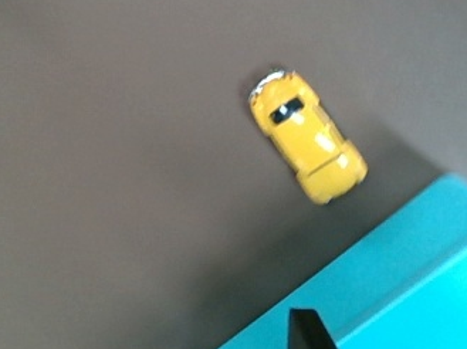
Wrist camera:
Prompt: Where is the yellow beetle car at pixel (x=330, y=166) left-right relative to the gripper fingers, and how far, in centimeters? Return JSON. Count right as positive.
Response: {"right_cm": 13.1}

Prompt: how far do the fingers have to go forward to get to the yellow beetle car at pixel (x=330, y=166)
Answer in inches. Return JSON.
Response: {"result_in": 9.3}

